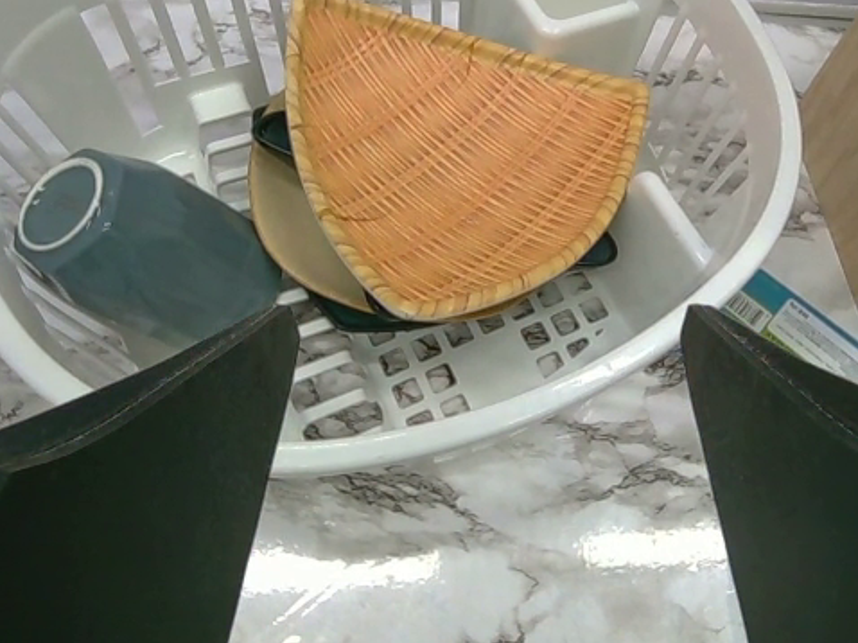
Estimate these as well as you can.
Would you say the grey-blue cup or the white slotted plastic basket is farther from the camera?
the white slotted plastic basket
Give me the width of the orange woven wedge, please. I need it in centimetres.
about 18.3 centimetres
